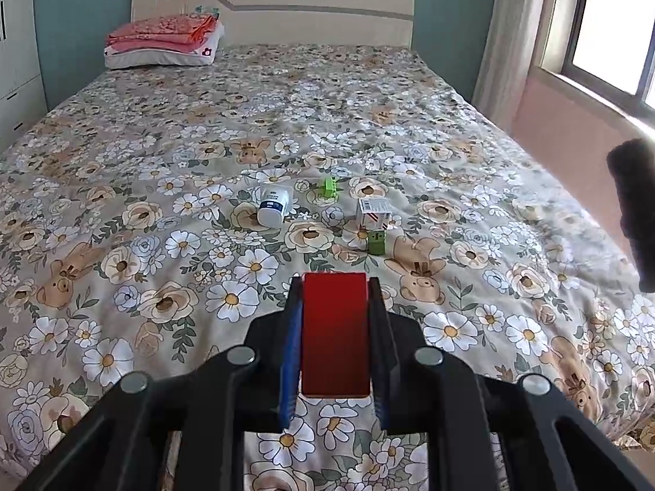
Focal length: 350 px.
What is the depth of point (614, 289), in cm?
54.5
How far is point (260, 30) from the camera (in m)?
1.919
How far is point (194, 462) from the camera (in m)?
0.047
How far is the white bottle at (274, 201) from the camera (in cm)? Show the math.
Actual span ≈ 7.8 cm
Edges: (270, 227), (277, 186)
Apparent span = √((277 − 270)² + (227 − 186)²) = 42 px
Distance = focal length × actual span / apparent span = 350 × 7.8 / 42 = 65.0 cm
